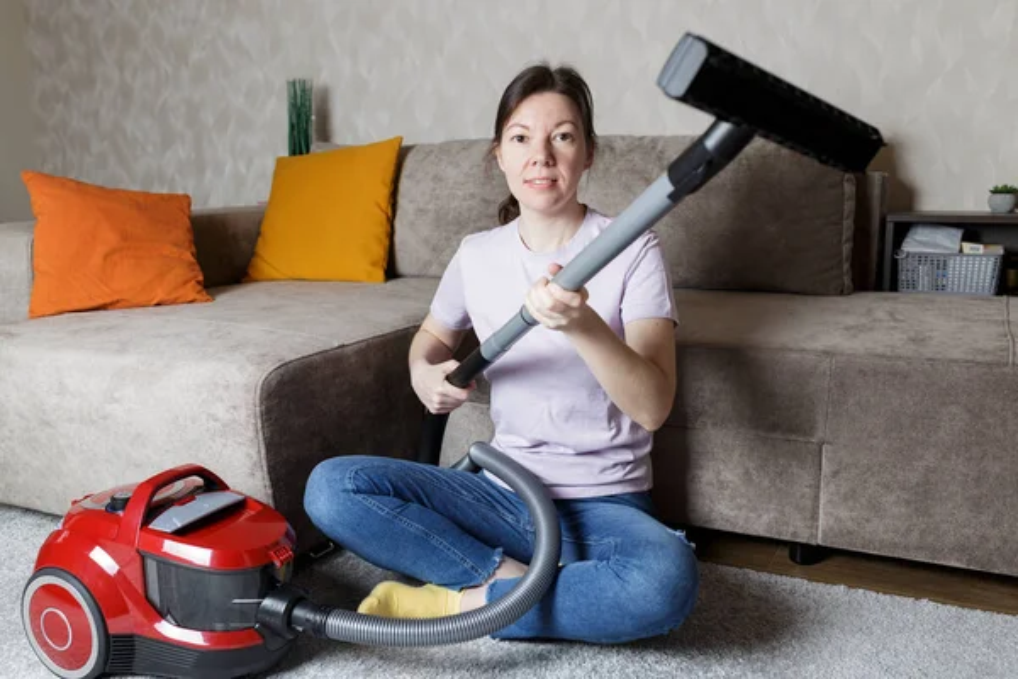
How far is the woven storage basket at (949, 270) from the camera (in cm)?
229.9
